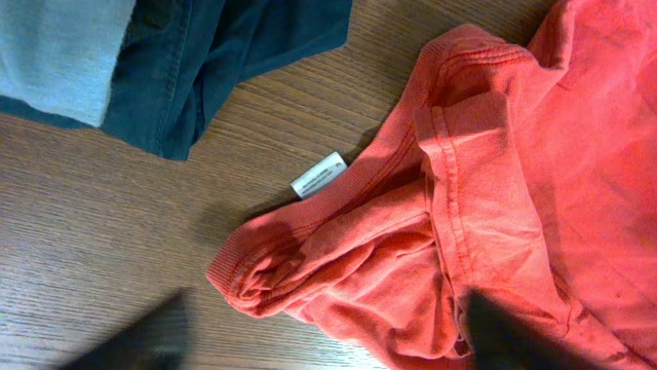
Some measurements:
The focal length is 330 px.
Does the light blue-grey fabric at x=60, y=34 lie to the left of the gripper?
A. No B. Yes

B. Yes

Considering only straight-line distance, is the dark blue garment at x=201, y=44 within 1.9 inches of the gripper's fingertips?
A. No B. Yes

A. No

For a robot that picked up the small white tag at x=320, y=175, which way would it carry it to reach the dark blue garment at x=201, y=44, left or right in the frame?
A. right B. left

B. left

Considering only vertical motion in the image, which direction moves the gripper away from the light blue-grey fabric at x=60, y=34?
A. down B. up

A. down

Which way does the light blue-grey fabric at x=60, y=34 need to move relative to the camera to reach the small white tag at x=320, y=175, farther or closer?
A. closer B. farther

B. farther

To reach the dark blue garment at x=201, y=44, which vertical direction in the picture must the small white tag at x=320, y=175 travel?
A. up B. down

A. up

